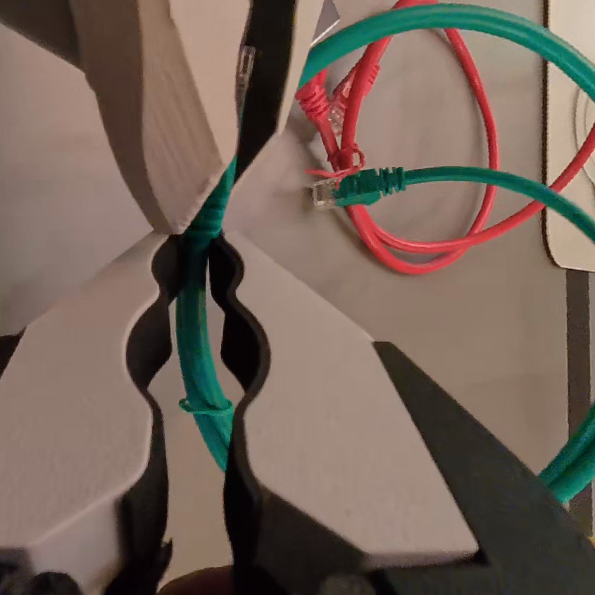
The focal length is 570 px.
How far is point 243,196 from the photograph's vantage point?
23.3 centimetres

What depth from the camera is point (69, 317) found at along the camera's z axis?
9.4 centimetres

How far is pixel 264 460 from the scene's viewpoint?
0.246 ft

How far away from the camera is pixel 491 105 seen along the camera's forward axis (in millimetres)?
392

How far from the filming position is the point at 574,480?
0.554 ft

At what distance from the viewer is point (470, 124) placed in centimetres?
37.1

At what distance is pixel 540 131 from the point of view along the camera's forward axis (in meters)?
0.446

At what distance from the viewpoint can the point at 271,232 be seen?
0.246 m

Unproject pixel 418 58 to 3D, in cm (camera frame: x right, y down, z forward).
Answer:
(6.2, -13.3, 33.0)

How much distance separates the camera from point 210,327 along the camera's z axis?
0.221 m
